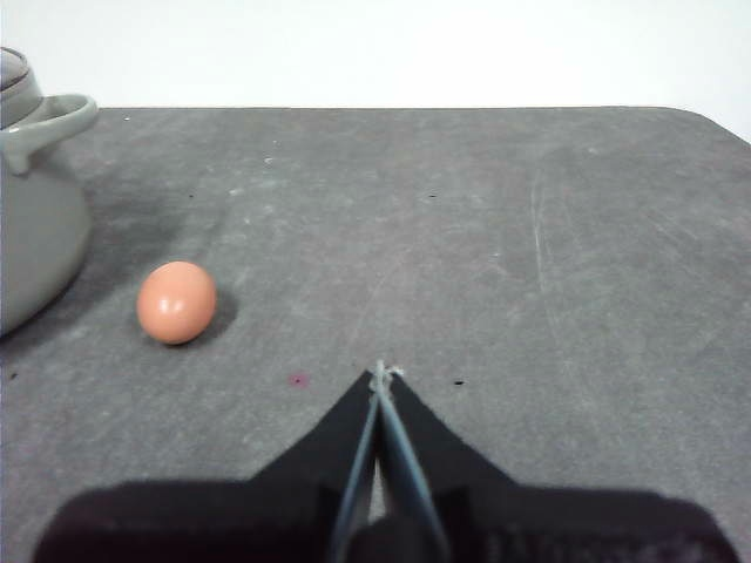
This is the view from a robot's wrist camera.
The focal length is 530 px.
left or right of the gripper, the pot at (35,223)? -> left
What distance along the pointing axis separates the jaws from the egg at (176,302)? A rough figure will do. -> around 16 centimetres
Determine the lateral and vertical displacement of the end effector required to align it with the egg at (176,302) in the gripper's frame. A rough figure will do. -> left by 12 centimetres, then down by 5 centimetres
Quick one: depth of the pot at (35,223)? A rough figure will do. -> around 30 centimetres
